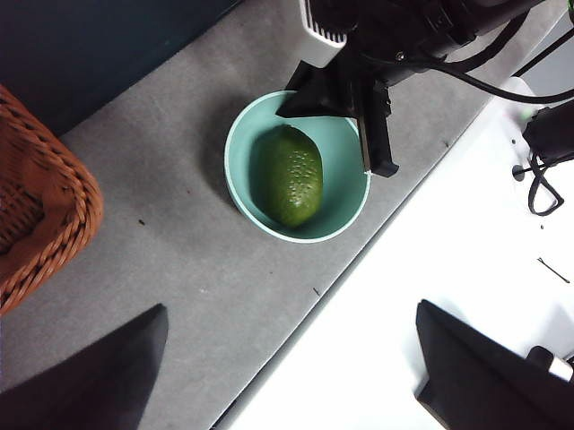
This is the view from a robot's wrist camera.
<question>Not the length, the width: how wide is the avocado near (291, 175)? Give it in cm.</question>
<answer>Roughly 5.3 cm</answer>
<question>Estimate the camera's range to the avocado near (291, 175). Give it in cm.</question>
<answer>Roughly 31.7 cm</answer>
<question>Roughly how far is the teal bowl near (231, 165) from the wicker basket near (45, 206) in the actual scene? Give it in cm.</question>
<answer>Roughly 13.0 cm</answer>
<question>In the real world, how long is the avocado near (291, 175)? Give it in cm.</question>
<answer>Roughly 8.6 cm</answer>
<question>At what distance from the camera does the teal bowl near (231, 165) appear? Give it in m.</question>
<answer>Roughly 0.316 m</answer>
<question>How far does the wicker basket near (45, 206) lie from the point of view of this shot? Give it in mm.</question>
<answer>Roughly 278 mm</answer>
